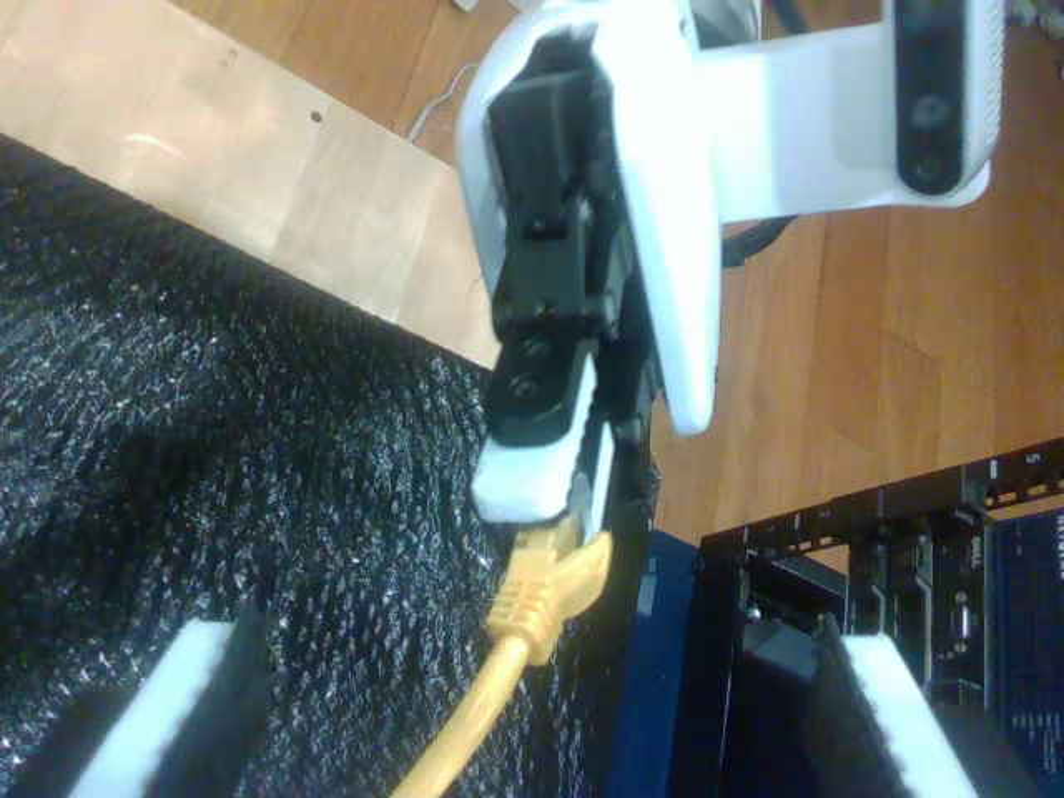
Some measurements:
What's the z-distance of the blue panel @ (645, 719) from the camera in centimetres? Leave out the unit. 63.2
